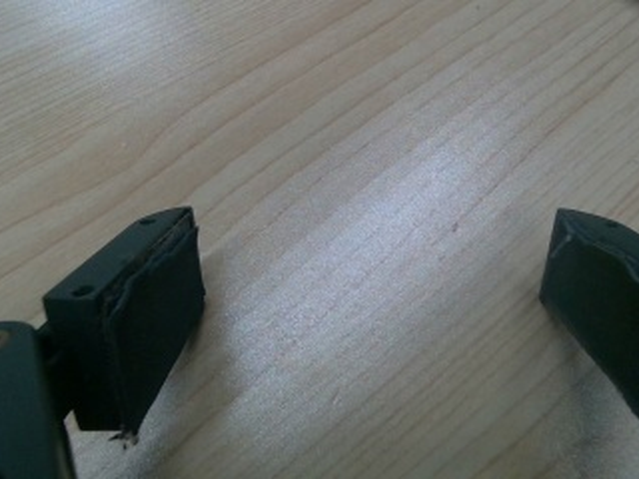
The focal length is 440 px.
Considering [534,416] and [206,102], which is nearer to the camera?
[534,416]

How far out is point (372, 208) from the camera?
0.377 ft

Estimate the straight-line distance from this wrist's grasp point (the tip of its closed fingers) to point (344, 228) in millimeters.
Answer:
11

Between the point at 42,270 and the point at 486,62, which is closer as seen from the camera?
the point at 42,270

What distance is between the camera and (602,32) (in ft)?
0.457

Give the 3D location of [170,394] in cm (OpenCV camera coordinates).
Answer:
(-3.3, 3.4, 9.8)

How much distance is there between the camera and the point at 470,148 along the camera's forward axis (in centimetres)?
12.2

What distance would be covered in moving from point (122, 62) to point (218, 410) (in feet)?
0.357

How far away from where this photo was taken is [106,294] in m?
0.065

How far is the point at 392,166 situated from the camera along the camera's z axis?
0.394 ft

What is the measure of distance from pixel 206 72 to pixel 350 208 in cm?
6.4

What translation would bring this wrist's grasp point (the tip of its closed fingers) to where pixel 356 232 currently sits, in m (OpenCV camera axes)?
(-0.007, -0.004, 0.001)

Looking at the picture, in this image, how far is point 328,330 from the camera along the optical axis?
102 mm

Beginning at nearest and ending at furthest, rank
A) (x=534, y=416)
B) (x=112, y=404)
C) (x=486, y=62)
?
(x=112, y=404)
(x=534, y=416)
(x=486, y=62)

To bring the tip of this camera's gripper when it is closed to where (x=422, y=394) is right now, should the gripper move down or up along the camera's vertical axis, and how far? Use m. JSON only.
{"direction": "down", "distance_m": 0.033}

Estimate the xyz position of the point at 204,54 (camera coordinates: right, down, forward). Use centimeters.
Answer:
(-3.6, -5.8, 13.9)

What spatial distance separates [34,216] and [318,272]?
76mm

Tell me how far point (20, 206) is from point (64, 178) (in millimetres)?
13

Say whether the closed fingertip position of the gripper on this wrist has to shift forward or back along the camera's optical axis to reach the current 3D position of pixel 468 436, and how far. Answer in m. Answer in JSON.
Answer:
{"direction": "back", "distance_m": 0.019}

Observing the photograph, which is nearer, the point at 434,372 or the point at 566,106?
the point at 434,372

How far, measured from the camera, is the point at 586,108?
0.126 m

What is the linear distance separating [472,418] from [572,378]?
26mm

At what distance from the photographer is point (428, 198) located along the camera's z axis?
0.379ft

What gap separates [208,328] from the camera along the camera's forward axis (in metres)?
0.103

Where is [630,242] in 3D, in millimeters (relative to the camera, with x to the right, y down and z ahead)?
(53, 1, 70)

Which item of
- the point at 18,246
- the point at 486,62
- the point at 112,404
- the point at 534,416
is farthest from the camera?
the point at 486,62

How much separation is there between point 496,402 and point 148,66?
13.6cm
